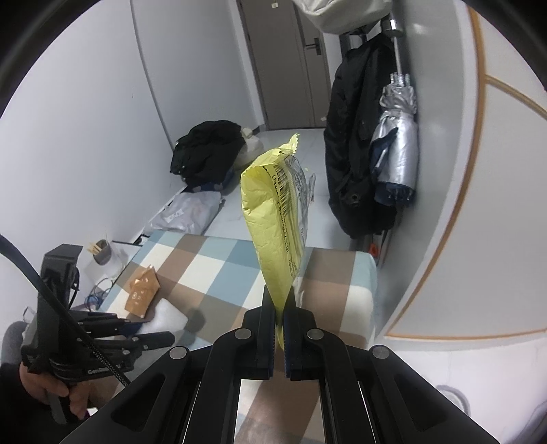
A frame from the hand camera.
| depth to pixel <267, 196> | 7.6 centimeters. |
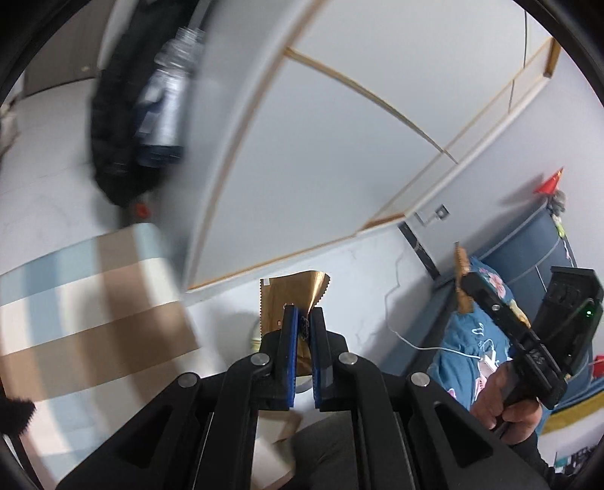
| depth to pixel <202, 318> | 66.5 centimeters. |
